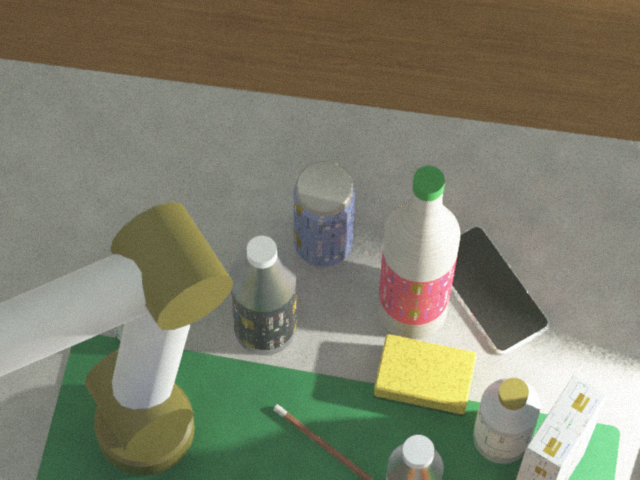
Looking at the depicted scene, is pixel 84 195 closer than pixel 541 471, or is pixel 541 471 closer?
pixel 541 471

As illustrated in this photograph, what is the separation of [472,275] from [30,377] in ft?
1.62

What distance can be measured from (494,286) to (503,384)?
8.09 inches

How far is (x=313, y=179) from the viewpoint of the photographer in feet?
6.44

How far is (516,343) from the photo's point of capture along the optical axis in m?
2.02

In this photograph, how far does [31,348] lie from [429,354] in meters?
0.49

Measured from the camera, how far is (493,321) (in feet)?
6.68

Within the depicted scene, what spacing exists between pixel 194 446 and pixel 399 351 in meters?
0.24

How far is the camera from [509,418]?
1.88m

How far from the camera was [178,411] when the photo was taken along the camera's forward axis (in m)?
1.87

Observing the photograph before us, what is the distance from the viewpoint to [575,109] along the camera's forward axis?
127.14 inches

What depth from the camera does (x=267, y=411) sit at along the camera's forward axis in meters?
1.99

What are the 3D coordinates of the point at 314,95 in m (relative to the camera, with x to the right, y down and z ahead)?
(-0.009, -0.250, 3.237)

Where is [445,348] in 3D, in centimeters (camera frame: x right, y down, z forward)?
(13.3, 11.5, 199.3)

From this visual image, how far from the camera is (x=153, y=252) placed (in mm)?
1652

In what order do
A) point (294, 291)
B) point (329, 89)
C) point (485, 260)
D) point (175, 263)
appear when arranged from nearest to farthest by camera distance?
1. point (175, 263)
2. point (294, 291)
3. point (485, 260)
4. point (329, 89)

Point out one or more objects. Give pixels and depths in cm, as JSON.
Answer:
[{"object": "bottle", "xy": [506, 420], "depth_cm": 188.2}, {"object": "box", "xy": [563, 433], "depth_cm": 179.7}]

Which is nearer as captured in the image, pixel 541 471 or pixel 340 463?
pixel 541 471
